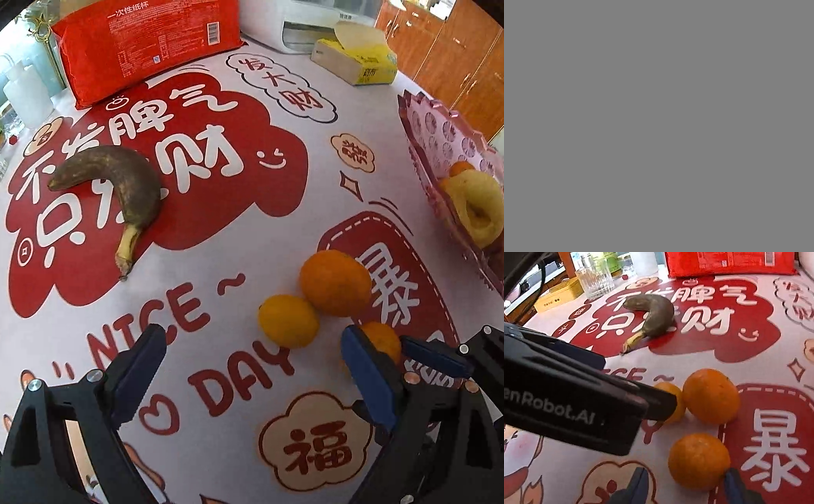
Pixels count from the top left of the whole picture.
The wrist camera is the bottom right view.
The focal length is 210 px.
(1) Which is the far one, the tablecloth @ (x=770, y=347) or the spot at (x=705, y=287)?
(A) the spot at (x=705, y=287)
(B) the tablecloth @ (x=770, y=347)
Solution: A
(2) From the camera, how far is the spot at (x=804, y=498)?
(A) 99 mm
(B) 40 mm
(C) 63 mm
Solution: A
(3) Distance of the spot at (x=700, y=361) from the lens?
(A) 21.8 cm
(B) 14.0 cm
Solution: A
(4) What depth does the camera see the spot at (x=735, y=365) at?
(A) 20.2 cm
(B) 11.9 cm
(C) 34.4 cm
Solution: A
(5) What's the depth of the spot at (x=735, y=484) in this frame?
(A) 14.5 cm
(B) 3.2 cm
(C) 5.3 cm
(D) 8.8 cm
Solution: D
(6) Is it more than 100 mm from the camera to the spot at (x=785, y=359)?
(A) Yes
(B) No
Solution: A
